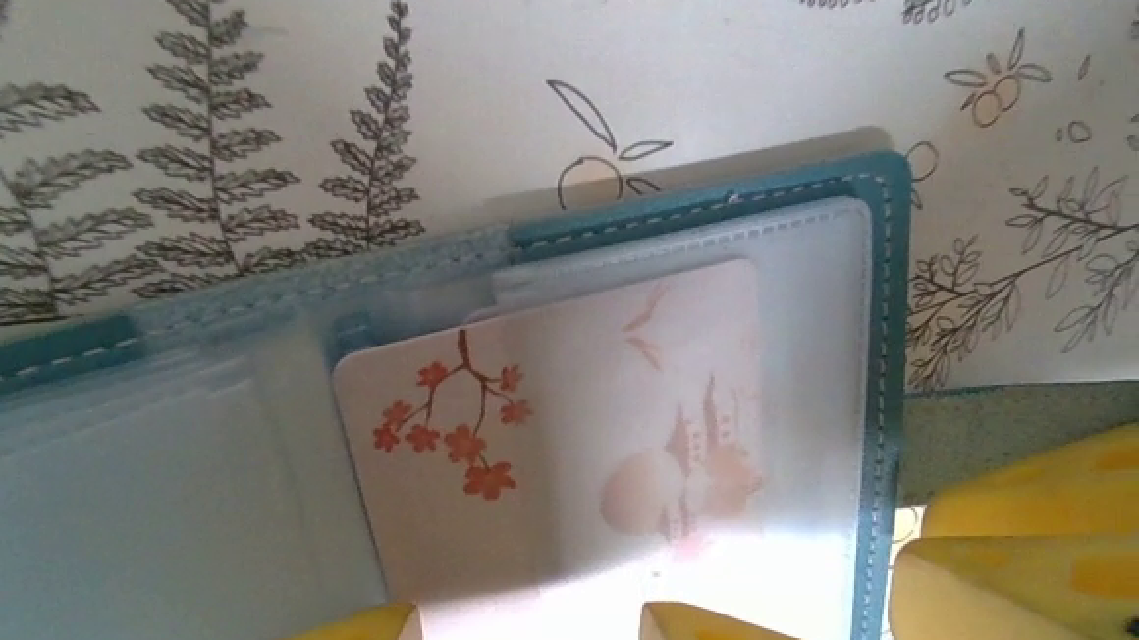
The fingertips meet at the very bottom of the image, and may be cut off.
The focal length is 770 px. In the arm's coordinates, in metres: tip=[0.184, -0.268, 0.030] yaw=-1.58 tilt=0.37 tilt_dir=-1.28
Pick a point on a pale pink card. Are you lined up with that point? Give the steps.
Pale pink card: pixel (560, 454)
Spot straight below the gripper: (505, 590)
Error right in the picture: about 0.008 m
Error up in the picture: about 0.018 m
Picture right, in the arm's axes = (cos(yaw), sin(yaw)) = (cos(-1.58), sin(-1.58)) = (-0.009, -1.000)
Picture up, in the arm's axes = (-sin(yaw), cos(yaw)) = (1.000, -0.009)
Move = error right * picture right + error up * picture up = 0.008 * (-0.009, -1.000) + 0.018 * (1.000, -0.009) = (0.018, -0.008) m
New position = tip + move = (0.184, -0.268) + (0.018, -0.008) = (0.202, -0.276) m
Length of the move = sqrt(0.018^2 + (-0.008)^2) = 0.01970 m
Lined up (within 0.02 m)? 0.01970 < 0.02, so yes
